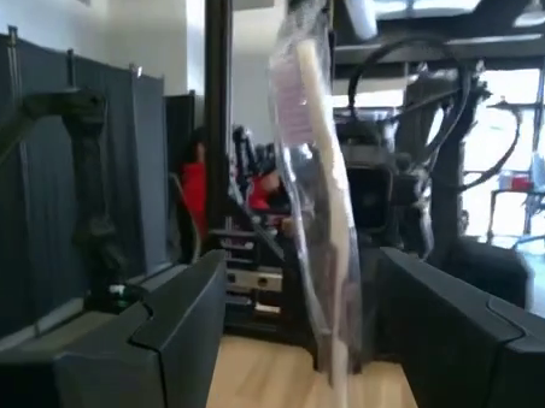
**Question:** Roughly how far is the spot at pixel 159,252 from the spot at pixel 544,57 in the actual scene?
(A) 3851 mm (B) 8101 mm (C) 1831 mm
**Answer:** (A) 3851 mm

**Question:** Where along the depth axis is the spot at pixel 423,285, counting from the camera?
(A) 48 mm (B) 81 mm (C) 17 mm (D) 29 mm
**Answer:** (B) 81 mm

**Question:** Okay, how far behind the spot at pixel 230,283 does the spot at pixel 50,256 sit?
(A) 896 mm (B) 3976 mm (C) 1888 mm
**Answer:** (C) 1888 mm

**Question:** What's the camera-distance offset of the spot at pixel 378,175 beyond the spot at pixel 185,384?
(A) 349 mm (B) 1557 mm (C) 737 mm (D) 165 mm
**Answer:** (D) 165 mm

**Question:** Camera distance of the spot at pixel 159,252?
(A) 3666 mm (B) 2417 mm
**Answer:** (A) 3666 mm

